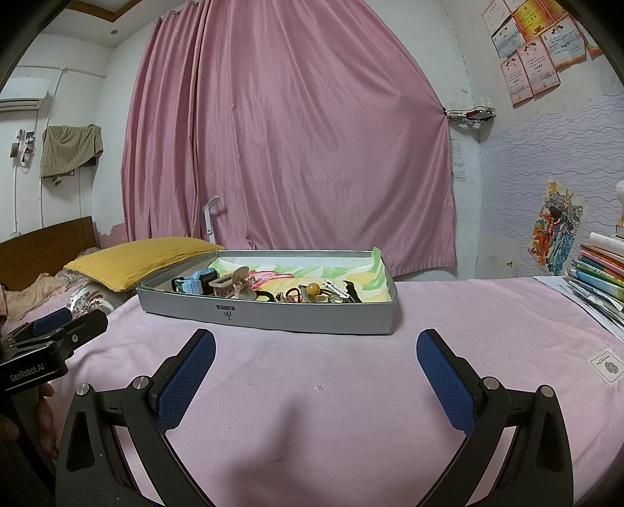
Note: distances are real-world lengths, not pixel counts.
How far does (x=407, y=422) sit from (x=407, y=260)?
1.348 metres

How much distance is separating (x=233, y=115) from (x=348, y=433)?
169.8 cm

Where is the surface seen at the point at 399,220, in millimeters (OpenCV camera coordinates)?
(505, -251, 1342)

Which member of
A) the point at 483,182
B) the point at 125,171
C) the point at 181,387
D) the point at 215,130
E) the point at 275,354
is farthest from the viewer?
the point at 125,171

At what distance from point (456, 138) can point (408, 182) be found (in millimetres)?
472

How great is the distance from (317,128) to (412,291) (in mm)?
1287

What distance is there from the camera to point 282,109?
128.2 centimetres

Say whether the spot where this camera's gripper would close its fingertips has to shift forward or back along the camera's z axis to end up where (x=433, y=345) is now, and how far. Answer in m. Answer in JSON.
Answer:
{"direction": "back", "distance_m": 0.042}

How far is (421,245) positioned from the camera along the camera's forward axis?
1.334 metres

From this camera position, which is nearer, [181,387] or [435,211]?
[181,387]

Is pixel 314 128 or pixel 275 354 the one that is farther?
pixel 314 128

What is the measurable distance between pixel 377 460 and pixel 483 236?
5.119 ft

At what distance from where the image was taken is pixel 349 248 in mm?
1435

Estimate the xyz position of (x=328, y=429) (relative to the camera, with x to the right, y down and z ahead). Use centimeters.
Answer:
(1.0, 11.1, 13.2)

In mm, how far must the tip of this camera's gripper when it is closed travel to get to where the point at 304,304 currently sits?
106

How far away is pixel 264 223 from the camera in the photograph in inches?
58.36

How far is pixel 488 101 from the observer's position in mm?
872

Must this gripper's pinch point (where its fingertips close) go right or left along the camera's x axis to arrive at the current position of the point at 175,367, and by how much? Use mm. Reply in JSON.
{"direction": "left", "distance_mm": 53}

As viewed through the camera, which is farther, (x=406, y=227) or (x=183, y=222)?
(x=183, y=222)

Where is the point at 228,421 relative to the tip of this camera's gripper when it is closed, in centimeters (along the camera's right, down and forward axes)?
(-6.2, 7.6, 0.6)

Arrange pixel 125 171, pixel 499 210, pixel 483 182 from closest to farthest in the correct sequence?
1. pixel 499 210
2. pixel 483 182
3. pixel 125 171

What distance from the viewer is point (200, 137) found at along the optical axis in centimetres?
134.1

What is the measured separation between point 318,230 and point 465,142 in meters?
1.126

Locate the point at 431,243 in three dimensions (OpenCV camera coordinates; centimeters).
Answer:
(71.9, -12.1, 133.3)

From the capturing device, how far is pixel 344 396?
0.530ft

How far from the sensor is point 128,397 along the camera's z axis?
52 mm

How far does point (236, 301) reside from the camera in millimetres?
245
